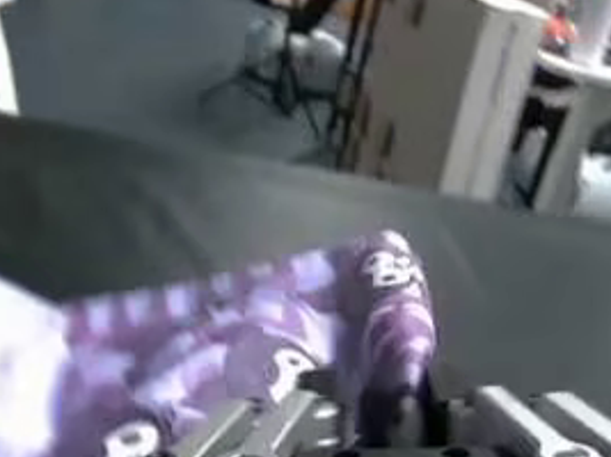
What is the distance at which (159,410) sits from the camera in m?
0.268

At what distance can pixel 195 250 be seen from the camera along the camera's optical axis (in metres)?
0.427

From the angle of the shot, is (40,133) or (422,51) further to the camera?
(422,51)

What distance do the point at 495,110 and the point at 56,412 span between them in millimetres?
1138

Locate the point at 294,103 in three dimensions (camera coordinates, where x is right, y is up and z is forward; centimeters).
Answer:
(-5.1, 59.0, 355.4)

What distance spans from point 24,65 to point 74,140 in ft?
9.814

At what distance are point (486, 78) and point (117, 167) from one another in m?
0.910

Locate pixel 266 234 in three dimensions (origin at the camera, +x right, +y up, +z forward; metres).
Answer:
(-0.023, -0.003, 0.463)

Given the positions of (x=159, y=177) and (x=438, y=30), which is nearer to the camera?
(x=159, y=177)

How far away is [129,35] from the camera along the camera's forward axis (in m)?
4.099

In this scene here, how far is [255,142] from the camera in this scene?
3042mm

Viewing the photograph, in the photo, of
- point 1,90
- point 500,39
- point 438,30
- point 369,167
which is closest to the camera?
point 1,90

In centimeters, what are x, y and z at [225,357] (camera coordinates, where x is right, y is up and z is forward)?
(-2.8, -4.6, 27.1)

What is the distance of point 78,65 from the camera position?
11.269ft

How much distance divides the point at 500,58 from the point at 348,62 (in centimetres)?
217.3

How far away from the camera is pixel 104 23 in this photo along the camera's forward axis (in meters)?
4.227

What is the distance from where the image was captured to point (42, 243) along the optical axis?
1.315 ft

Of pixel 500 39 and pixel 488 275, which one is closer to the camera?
pixel 488 275

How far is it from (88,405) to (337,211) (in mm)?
271

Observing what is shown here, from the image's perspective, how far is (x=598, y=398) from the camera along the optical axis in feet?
1.248

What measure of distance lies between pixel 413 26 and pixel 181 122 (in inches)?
63.82

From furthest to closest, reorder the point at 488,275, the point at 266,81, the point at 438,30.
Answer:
the point at 266,81, the point at 438,30, the point at 488,275

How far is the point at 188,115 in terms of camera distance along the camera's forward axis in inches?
124.22
